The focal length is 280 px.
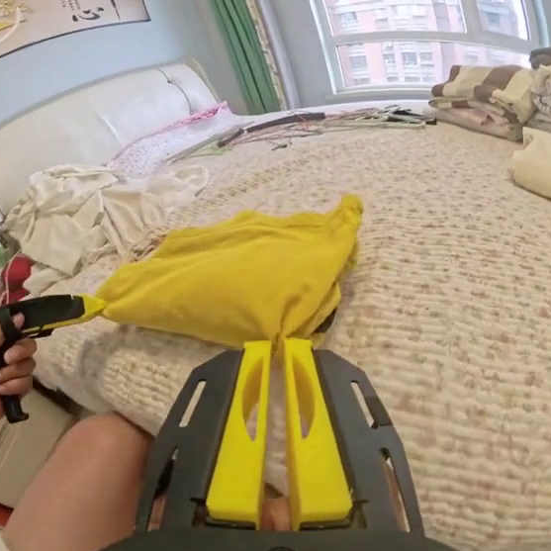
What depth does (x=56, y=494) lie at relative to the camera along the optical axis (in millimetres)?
207

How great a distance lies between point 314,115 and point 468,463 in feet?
4.65

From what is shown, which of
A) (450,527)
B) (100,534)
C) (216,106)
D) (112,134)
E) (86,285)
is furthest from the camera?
(216,106)

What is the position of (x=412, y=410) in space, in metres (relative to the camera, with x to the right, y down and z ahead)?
(0.098, 0.091, 0.166)

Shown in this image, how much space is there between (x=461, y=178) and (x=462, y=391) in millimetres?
448

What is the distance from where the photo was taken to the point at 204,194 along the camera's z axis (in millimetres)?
737

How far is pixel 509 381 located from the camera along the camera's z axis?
15.5 centimetres

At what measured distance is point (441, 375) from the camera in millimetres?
177

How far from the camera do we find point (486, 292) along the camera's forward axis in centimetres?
22.9

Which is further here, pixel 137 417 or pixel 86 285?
pixel 86 285

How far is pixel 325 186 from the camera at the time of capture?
53.0 centimetres

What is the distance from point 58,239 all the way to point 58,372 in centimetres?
35.0

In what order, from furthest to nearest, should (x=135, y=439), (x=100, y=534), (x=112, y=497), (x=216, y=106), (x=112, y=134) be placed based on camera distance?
1. (x=216, y=106)
2. (x=112, y=134)
3. (x=135, y=439)
4. (x=112, y=497)
5. (x=100, y=534)

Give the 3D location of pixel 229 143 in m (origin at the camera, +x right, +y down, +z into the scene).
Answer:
(-0.206, -0.616, 1.241)

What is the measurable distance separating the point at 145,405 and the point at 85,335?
0.632 ft

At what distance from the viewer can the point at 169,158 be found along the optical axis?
1.37 meters

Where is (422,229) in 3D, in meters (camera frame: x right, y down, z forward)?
(0.188, -0.068, 0.335)

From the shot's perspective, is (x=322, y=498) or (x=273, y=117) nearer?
(x=322, y=498)

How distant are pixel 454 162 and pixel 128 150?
1489mm

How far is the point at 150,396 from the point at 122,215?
472 mm

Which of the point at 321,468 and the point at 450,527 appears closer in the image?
the point at 321,468

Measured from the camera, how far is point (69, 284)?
0.52 metres

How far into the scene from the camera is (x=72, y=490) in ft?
0.71
